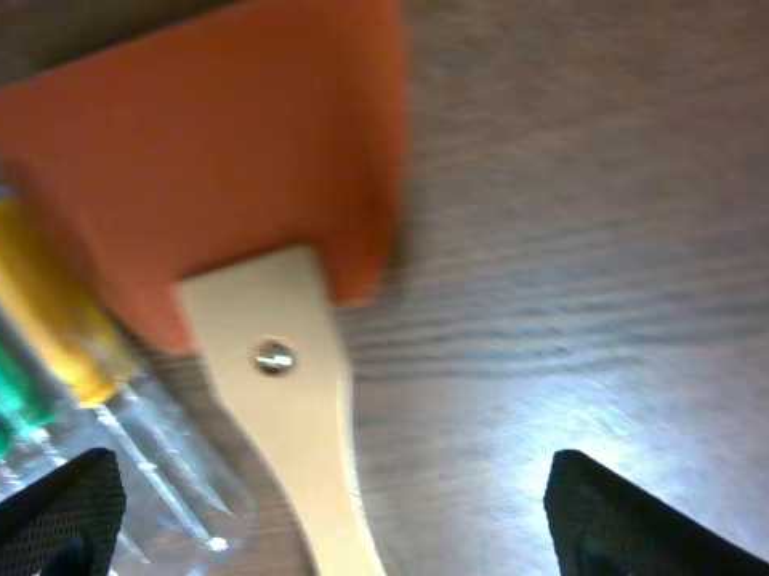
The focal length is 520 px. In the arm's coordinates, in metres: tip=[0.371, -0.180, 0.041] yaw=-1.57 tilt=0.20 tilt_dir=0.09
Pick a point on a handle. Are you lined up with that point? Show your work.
Handle: pixel (257, 304)
Going straight down, the gripper lands at: (334, 396)
Error right in the picture ≈ -0.018 m
Error up in the picture ≈ 0.023 m
Picture right, in the arm's axes = (cos(yaw), sin(yaw)) = (cos(-1.57), sin(-1.57)) = (0.001, -1.000)
Picture up, in the arm's axes = (-sin(yaw), cos(yaw)) = (1.000, 0.001)
Move = error right * picture right + error up * picture up = -0.018 * (0.001, -1.000) + 0.023 * (1.000, 0.001) = (0.023, 0.018) m
Target = tip + move = (0.371, -0.180) + (0.023, 0.018) = (0.394, -0.162) m
Distance to move = sqrt(0.023^2 + 0.018^2) = 0.029 m
Lined up (within 0.02 m)? 0.029 >= 0.02, so no
